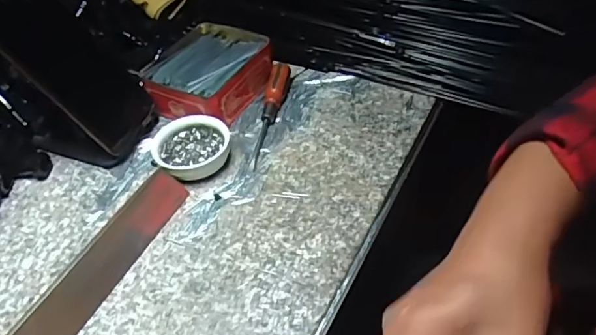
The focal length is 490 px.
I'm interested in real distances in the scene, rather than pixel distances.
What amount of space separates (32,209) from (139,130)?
0.124 meters

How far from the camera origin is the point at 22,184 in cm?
48.7

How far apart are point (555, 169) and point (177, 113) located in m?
0.367

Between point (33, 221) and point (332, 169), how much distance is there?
0.279 m

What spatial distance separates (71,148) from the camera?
1.671ft

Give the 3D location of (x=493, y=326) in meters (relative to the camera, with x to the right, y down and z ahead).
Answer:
(0.090, 0.074, 0.229)

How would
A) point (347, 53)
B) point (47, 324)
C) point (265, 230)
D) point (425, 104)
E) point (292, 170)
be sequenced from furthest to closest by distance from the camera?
point (347, 53) > point (425, 104) > point (292, 170) > point (265, 230) > point (47, 324)

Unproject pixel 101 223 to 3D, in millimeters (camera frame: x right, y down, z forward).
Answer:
(-176, 51, 443)

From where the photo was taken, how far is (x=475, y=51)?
54.6cm

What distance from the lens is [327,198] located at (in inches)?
17.35

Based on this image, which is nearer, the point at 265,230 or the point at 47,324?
the point at 47,324

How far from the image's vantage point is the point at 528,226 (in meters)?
0.267

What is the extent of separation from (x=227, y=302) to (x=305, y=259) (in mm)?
69

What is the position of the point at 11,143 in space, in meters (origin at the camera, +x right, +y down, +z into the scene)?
(-0.283, -0.024, 0.487)

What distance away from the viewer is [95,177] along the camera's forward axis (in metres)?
0.484

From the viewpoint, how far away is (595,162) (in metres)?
0.290

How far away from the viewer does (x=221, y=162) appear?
468mm

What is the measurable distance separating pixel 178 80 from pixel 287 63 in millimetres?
138

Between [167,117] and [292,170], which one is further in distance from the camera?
[167,117]

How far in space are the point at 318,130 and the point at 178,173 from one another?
14.8cm

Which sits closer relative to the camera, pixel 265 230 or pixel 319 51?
pixel 265 230

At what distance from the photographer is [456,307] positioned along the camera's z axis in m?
0.234

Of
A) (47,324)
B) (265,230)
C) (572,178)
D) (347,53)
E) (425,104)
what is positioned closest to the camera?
(572,178)
